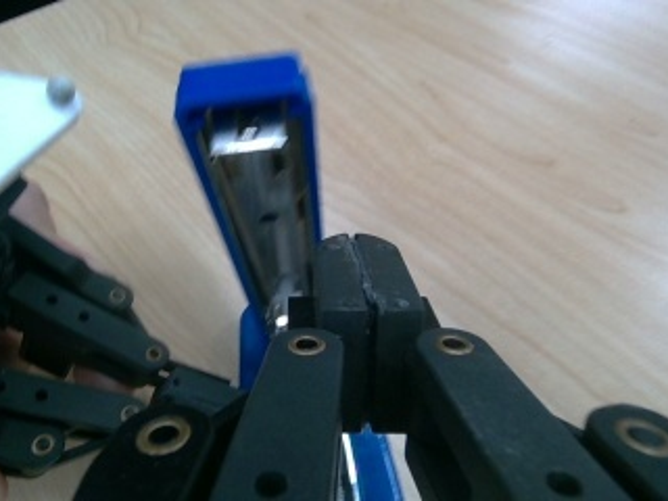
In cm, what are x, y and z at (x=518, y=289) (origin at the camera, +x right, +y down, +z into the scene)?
(8.4, 1.8, 21.0)

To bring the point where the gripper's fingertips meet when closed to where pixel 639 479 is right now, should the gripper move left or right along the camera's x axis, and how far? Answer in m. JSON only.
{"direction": "right", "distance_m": 0.030}

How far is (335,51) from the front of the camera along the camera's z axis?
0.318m

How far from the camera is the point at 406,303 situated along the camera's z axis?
7.9 centimetres

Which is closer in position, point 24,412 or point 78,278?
point 24,412

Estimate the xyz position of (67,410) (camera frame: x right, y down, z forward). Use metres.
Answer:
(-0.073, 0.044, 0.121)

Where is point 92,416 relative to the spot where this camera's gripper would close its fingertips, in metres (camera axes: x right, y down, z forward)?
(-0.072, 0.040, 0.011)

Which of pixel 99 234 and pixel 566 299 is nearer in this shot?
pixel 566 299

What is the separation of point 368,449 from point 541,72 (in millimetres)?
265

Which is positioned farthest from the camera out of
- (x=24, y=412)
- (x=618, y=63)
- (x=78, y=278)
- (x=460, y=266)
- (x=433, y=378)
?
(x=618, y=63)

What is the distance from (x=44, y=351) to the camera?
5.61 inches

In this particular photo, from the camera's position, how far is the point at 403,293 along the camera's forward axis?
0.082 meters

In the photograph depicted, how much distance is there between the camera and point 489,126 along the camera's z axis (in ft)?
0.891

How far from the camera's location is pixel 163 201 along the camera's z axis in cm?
24.3

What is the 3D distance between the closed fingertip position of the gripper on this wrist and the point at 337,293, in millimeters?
30

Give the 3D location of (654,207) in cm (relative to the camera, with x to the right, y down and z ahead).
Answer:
(16.2, -2.2, 23.5)

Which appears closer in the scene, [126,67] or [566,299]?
[566,299]

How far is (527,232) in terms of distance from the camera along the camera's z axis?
227mm

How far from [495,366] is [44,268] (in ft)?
0.427

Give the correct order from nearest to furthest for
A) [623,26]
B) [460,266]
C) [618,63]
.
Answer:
[460,266]
[618,63]
[623,26]

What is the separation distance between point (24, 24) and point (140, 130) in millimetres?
183

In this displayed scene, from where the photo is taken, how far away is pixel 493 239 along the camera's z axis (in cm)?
22.6

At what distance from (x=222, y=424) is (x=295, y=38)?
322mm

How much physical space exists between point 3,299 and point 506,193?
22.3 centimetres

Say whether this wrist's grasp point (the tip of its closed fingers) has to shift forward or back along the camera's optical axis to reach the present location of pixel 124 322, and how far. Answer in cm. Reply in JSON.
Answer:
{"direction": "forward", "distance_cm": 2.9}

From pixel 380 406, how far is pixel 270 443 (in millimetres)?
33

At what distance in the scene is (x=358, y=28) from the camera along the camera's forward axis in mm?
334
